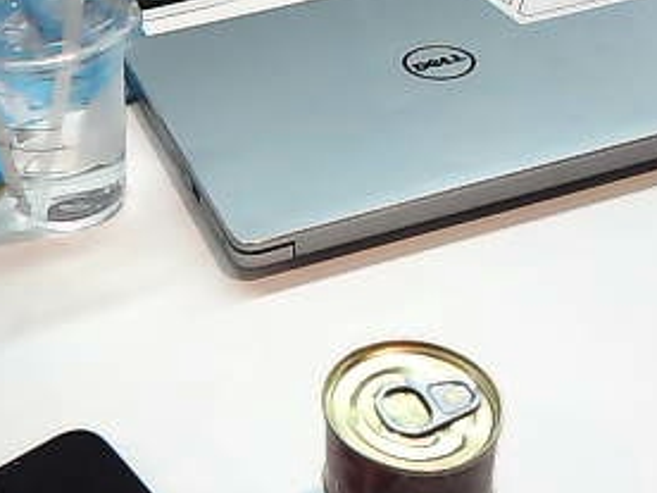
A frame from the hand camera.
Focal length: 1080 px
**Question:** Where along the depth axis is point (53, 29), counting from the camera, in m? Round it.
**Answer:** It's about 0.47 m away.

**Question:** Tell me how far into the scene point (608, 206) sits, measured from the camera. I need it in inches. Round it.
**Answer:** Close to 21 in.

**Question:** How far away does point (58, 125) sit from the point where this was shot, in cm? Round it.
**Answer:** Maybe 48 cm.

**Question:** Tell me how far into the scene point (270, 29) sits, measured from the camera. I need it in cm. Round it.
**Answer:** It's roughly 65 cm from the lens.

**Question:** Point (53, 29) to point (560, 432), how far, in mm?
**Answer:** I get 270 mm.

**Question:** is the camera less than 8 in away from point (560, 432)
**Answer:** No

